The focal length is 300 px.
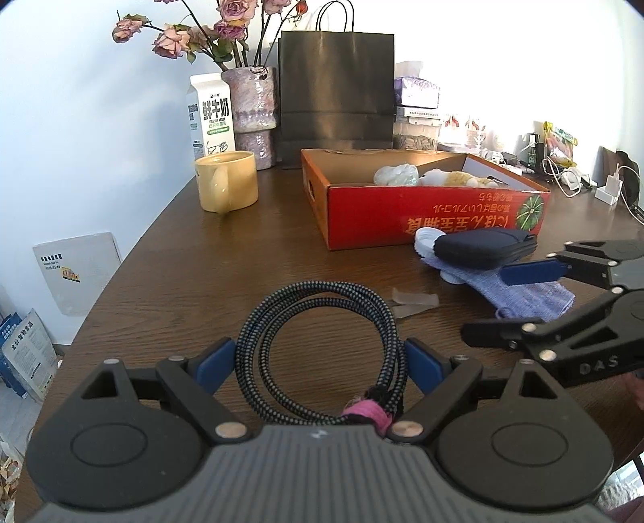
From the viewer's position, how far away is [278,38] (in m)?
0.523

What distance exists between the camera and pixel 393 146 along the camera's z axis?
666mm

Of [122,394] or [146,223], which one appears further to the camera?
[146,223]

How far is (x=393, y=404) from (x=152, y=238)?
1.240 ft

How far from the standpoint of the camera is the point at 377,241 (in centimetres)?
32.4

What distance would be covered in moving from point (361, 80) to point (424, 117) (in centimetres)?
16.3

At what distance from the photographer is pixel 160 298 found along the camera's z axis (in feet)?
0.843

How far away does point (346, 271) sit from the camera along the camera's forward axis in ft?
0.953

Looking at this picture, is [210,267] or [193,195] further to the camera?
[193,195]

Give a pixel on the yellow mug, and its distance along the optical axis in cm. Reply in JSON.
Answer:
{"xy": [228, 181], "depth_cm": 37.6}

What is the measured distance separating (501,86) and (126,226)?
4.052 ft

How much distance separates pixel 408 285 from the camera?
0.269m

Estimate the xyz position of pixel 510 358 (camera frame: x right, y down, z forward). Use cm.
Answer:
(14.3, 6.8, 18.5)

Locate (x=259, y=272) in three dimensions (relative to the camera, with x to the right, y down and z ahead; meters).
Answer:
(-0.060, 0.004, 0.294)

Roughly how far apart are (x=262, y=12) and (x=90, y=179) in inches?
26.53

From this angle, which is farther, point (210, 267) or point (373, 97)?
point (373, 97)

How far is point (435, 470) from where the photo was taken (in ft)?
0.148

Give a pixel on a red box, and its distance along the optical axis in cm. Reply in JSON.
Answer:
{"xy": [403, 219], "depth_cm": 31.1}

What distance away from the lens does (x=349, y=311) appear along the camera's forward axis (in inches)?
9.45

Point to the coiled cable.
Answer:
(318, 354)
